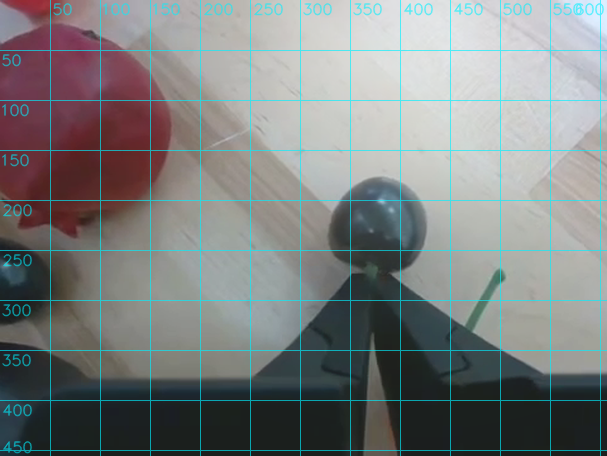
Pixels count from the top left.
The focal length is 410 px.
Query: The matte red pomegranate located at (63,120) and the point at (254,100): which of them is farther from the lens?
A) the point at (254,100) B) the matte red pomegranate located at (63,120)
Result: A
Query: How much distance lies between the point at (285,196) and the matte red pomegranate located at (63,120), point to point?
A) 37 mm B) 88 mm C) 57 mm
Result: C
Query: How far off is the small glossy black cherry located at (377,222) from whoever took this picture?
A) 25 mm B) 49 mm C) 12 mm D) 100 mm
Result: D
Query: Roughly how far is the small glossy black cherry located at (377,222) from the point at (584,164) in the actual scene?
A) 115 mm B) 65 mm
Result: B
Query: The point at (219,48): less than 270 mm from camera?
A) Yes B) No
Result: A
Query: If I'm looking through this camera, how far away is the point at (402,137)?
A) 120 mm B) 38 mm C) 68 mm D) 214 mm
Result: A
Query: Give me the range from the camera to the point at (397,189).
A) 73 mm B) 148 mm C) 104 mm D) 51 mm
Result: C
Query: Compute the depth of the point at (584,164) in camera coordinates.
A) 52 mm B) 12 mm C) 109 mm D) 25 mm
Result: C
